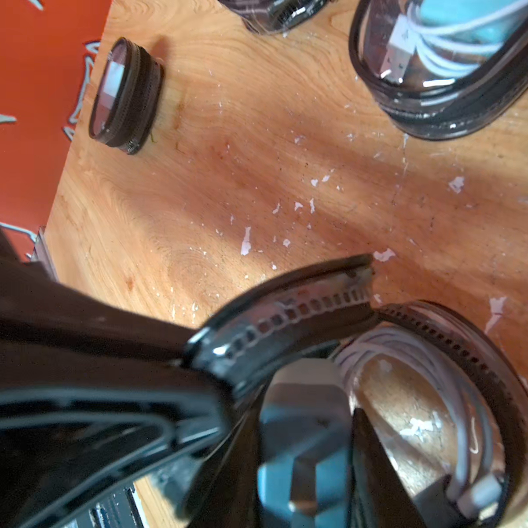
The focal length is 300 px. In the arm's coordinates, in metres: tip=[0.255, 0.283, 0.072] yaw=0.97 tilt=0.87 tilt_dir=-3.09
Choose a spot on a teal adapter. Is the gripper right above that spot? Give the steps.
Teal adapter: at (305, 411)
Where the gripper would land: (381, 391)
Gap right in the image ≈ 0.009 m (as if seen from straight overhead; perspective puts the point's pixel left of the landing spot)
Gap up in the image ≈ 0.008 m (as if seen from straight overhead; perspective puts the point's pixel below the landing spot)
Image right, in the arm's axes = (cos(yaw), sin(yaw)) = (cos(0.97), sin(0.97)) = (0.565, 0.825)
Image up, in the arm's axes = (-sin(yaw), cos(yaw)) = (-0.825, 0.565)
Move = gap right · image right + gap up · image up = 0.009 · (0.565, 0.825) + 0.008 · (-0.825, 0.565) = (-0.002, 0.012) m
Target = tip + move = (0.255, 0.283) + (-0.002, 0.012) = (0.253, 0.295) m
Distance to move = √((-0.002)² + 0.012²) = 0.012 m
Lined up (within 0.02 m)? 0.012 < 0.02, so yes
